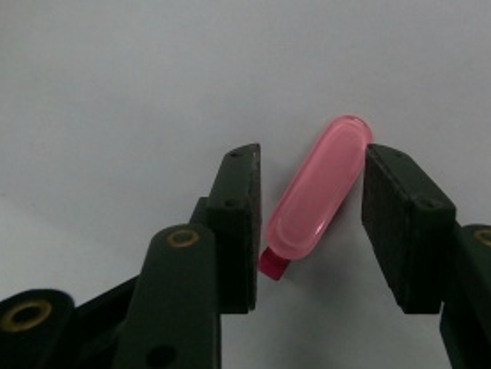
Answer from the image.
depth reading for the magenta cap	11.2 centimeters.
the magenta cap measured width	1.5 centimeters.
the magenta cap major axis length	5.4 centimeters.
